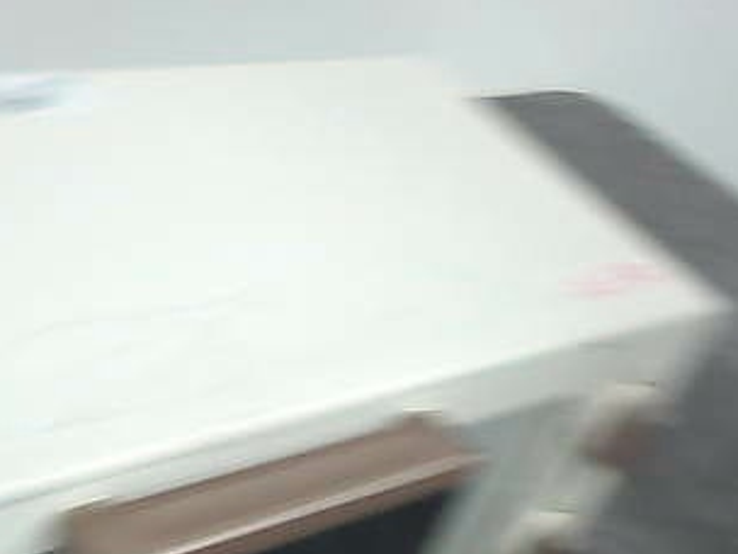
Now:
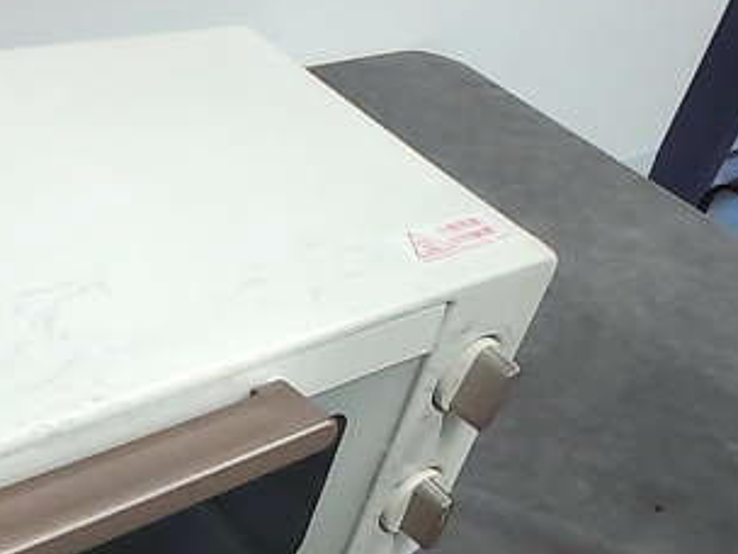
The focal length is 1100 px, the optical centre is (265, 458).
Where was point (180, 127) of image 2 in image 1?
[344, 150]
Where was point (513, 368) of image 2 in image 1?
[665, 416]
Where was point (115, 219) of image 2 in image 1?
[277, 239]
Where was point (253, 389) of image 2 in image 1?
[400, 418]
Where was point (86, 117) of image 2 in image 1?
[252, 134]
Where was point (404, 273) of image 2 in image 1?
[559, 315]
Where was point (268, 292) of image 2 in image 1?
[423, 324]
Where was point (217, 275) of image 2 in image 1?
[374, 302]
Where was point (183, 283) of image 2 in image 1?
[340, 307]
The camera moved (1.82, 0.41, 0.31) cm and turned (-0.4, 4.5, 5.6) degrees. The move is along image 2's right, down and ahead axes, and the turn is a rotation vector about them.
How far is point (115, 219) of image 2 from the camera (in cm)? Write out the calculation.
Match in image 1: (277, 239)
Lens distortion: small
Corrected for the turn = (277, 239) rotated by (0.4, -4.5, -5.6) degrees = (169, 234)
Shift in x = 169 - 115 = 54 px
Pixels from centre = 169 - 265 = -96 px
Depth = (focal length · move right - pixels from centre · move ahead) / shift = (1100 · 1.82 - (-96) · 0.31) / 54 = (2002 - (-29.76)) / 54 = 2031.76 / 54 = 37.6 cm
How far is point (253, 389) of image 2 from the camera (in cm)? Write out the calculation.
Match in image 1: (400, 418)
Lens distortion: small
Corrected for the turn = (400, 418) rotated by (0.4, -4.5, -5.6) degrees = (308, 402)
Shift in x = 308 - 253 = 55 px
Pixels from centre = 308 - 265 = 43 px
Depth = (focal length · move right - pixels from centre · move ahead) / shift = (1100 · 1.82 - 43 · 0.31) / 55 = (2002 - 13.33) / 55 = 1988.67 / 55 = 36.2 cm
